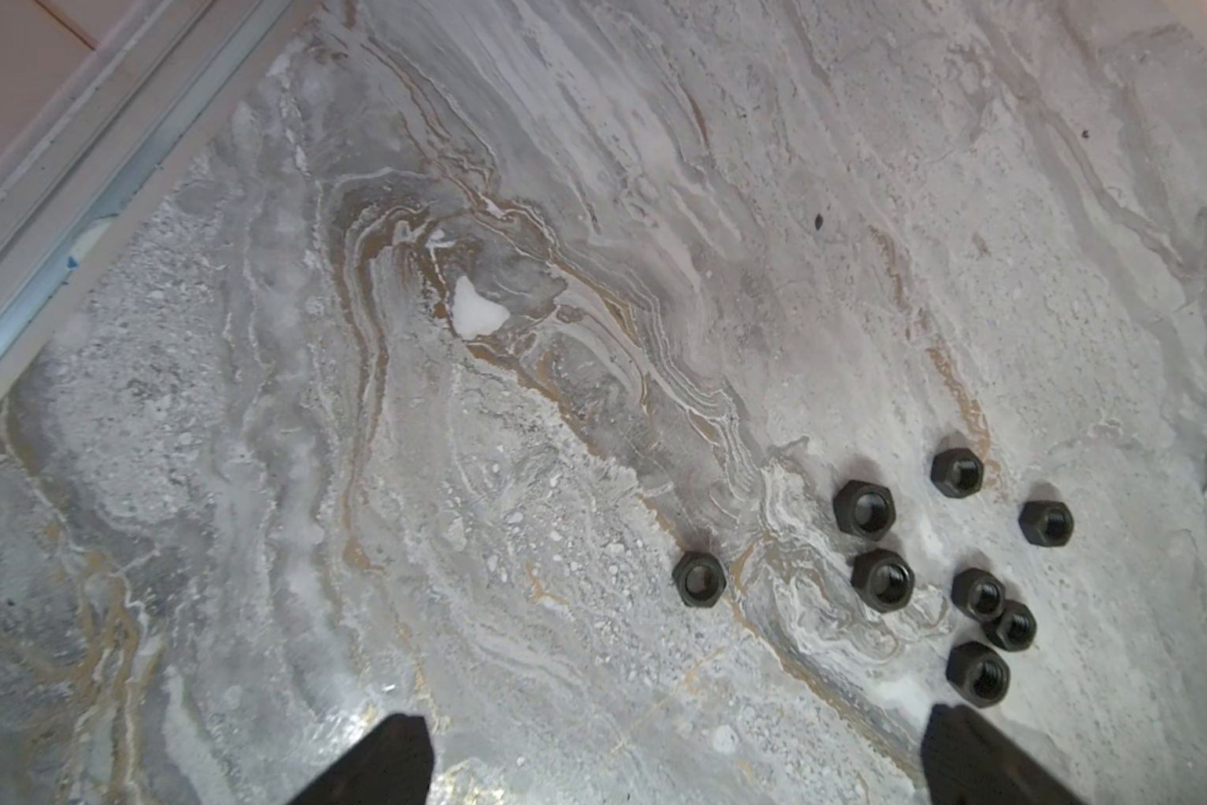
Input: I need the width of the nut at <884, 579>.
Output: 2.3 centimeters.
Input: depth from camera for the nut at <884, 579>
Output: 21.4 centimeters.
